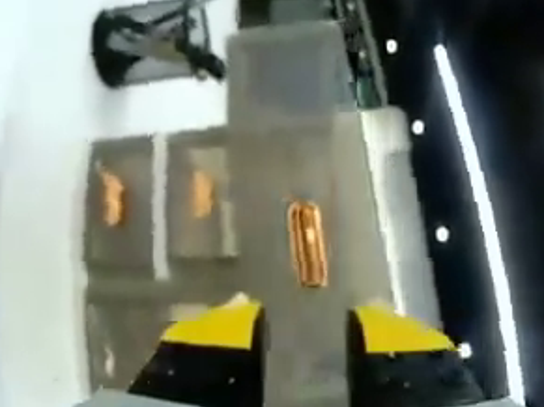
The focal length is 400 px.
1. Camera-to-surface at 400,90 range, in metres? No need to be exact.
5.1
2. please estimate depth for the surface at 449,305
Use metres. No need to be exact.
4.8
3. How much farther off is the surface at 526,239 than the surface at 25,392, in metres? No need to be exact.
2.7
4. Range to the surface at 372,14, in metres? No need to be exact.
5.0
5. Is the camera more than 0.1 m away from the surface at 38,200? (yes/no)
yes
